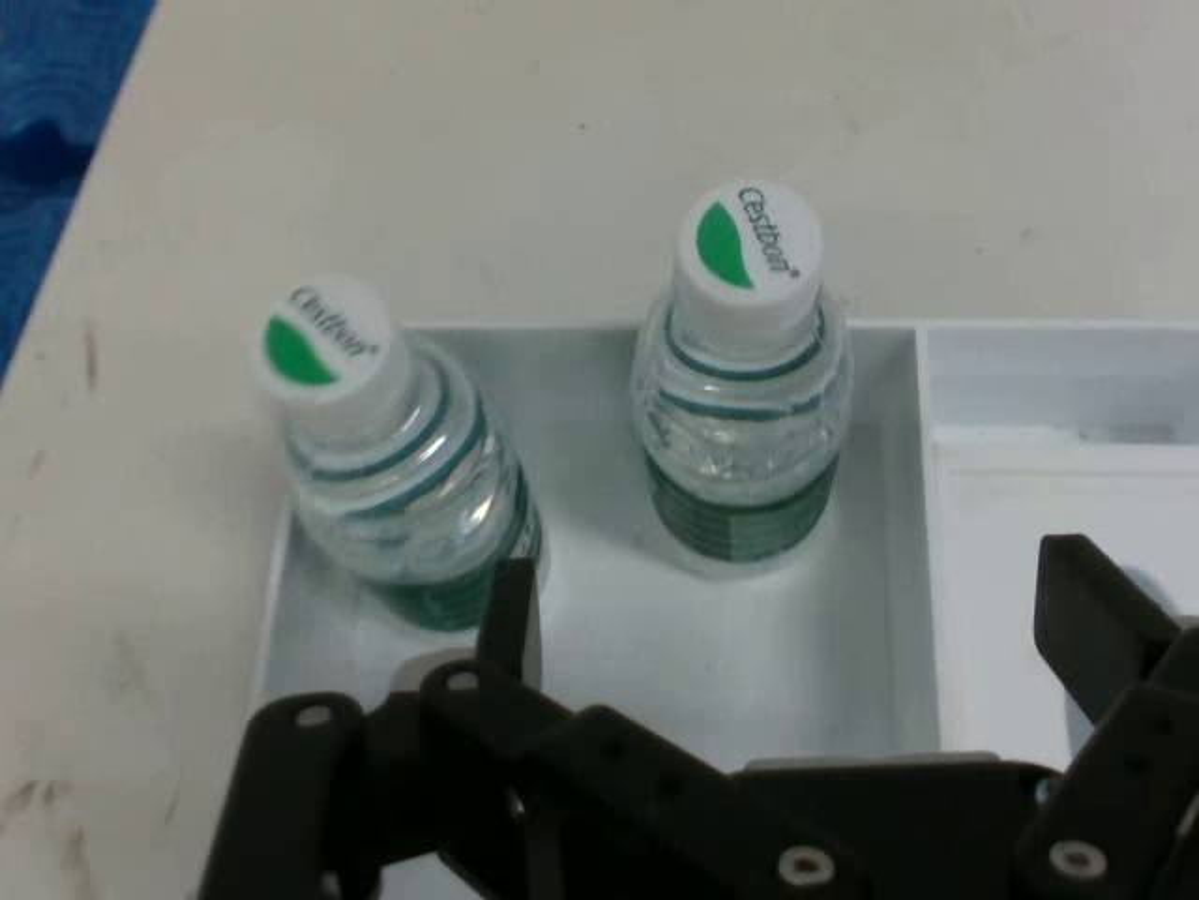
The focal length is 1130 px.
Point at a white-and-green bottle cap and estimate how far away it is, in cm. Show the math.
Location: (752, 242)
Endpoints: (748, 180), (748, 342)
Size in the image = 342 − 180 = 162 px
Physical size ≈ 3.5 cm
Depth = focal length × physical size ÷ size in the image = 1130 × 3.5 ÷ 162 = 24.4 cm
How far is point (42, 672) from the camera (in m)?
0.420
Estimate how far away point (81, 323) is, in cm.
48.0
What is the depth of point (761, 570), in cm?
41.0
